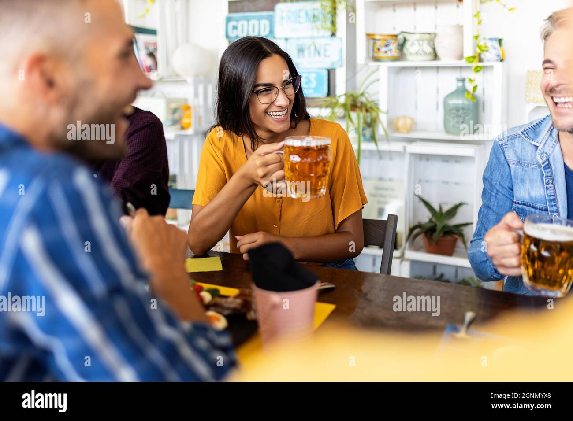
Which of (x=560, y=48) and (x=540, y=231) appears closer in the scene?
(x=540, y=231)

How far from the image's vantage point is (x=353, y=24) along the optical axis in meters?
3.80

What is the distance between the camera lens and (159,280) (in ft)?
3.40

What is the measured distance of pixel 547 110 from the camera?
10.9 ft

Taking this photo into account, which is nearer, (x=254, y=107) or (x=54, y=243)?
(x=54, y=243)

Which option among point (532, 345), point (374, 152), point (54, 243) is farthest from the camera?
point (374, 152)

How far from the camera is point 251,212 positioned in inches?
87.7

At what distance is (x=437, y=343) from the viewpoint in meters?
1.19

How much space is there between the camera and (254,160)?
1856mm

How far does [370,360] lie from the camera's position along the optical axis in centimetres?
114

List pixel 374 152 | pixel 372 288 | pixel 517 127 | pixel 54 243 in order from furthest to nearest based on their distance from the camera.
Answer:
1. pixel 374 152
2. pixel 517 127
3. pixel 372 288
4. pixel 54 243

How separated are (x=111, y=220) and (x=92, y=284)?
9 centimetres

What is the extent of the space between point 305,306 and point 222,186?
1.16m

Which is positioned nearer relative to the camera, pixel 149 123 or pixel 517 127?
pixel 517 127

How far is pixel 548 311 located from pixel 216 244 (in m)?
1.20

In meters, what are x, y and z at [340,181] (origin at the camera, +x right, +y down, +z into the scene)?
(0.22, -0.12, 2.25)

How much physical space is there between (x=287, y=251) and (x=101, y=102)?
18.3 inches

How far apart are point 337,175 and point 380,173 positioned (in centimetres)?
185

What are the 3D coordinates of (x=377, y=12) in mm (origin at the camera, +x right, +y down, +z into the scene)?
(617, -1346, 3746)

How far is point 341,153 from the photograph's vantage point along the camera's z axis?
89.5 inches

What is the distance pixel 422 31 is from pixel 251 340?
303 cm

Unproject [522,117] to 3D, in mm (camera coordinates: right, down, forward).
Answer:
(1501, -593, 3498)

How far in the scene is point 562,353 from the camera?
3.80 ft
